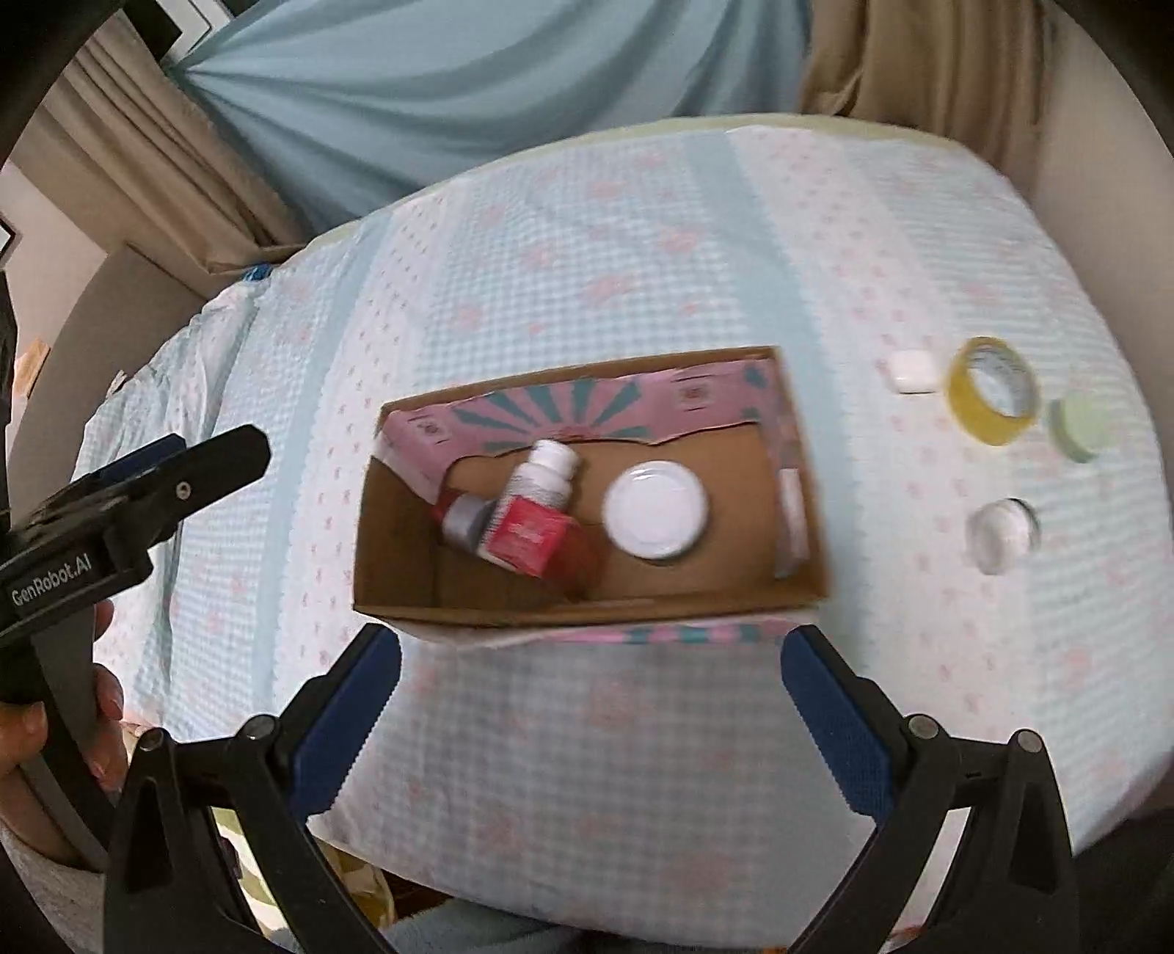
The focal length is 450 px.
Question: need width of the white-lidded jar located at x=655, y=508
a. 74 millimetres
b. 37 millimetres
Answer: a.

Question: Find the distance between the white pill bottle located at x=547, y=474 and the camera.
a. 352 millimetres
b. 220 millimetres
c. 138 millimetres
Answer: a.

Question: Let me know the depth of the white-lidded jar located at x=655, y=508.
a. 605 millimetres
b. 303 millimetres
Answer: b.

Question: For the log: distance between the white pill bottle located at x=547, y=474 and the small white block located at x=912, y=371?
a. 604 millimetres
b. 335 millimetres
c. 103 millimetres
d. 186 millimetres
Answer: b.

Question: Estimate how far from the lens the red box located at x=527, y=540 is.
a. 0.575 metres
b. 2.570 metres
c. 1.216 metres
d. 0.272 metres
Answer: d.

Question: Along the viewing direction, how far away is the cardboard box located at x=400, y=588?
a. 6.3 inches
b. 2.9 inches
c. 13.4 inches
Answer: c.

